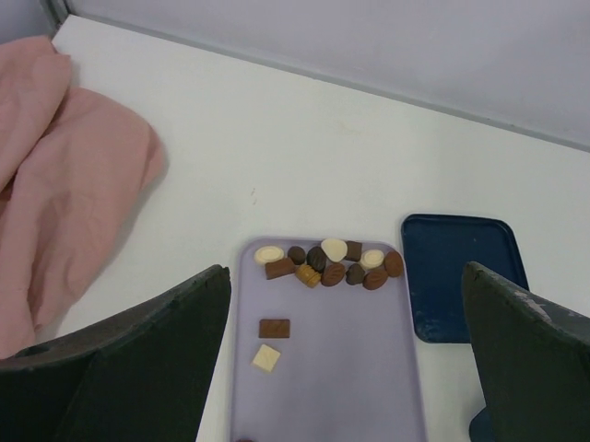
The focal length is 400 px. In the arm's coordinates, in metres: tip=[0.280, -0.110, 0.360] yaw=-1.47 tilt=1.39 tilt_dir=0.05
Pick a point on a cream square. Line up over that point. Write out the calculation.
Cream square: at (266, 358)
Going straight down, the gripper lands at: (265, 382)
Error right in the picture ≈ -0.002 m
Error up in the picture ≈ 0.023 m
Picture right, in the arm's axes = (cos(yaw), sin(yaw)) = (cos(-1.47), sin(-1.47)) = (0.101, -0.995)
Picture up, in the arm's axes = (-sin(yaw), cos(yaw)) = (0.995, 0.101)
Move = error right × picture right + error up × picture up = -0.002 × (0.101, -0.995) + 0.023 × (0.995, 0.101) = (0.023, 0.004) m
New position = tip + move = (0.280, -0.110) + (0.023, 0.004) = (0.303, -0.106) m
Length of the move = √(0.023² + 0.004²) = 0.023 m
Already lined up (within 0.02 m)? 0.023 ≥ 0.02, so no
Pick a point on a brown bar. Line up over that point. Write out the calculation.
Brown bar: at (274, 327)
Going straight down, the gripper lands at: (265, 382)
Error right in the picture ≈ 0.004 m
Error up in the picture ≈ 0.058 m
Picture right, in the arm's axes = (cos(yaw), sin(yaw)) = (cos(-1.47), sin(-1.47)) = (0.101, -0.995)
Picture up, in the arm's axes = (-sin(yaw), cos(yaw)) = (0.995, 0.101)
Move = error right × picture right + error up × picture up = 0.004 × (0.101, -0.995) + 0.058 × (0.995, 0.101) = (0.058, 0.002) m
New position = tip + move = (0.280, -0.110) + (0.058, 0.002) = (0.338, -0.108) m
Length of the move = √(0.058² + 0.002²) = 0.058 m
Already lined up (within 0.02 m)? 0.058 ≥ 0.02, so no
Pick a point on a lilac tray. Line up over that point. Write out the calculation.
Lilac tray: at (336, 395)
Going straight down, the gripper lands at: (265, 382)
Error right in the picture ≈ 0.082 m
Error up in the picture ≈ -0.012 m
Picture right, in the arm's axes = (cos(yaw), sin(yaw)) = (cos(-1.47), sin(-1.47)) = (0.101, -0.995)
Picture up, in the arm's axes = (-sin(yaw), cos(yaw)) = (0.995, 0.101)
Move = error right × picture right + error up × picture up = 0.082 × (0.101, -0.995) + (-0.012) × (0.995, 0.101) = (-0.004, -0.083) m
New position = tip + move = (0.280, -0.110) + (-0.004, -0.083) = (0.276, -0.193) m
Length of the move = √((-0.004)² + (-0.083)²) = 0.083 m
Already lined up (within 0.02 m)? 0.083 ≥ 0.02, so no
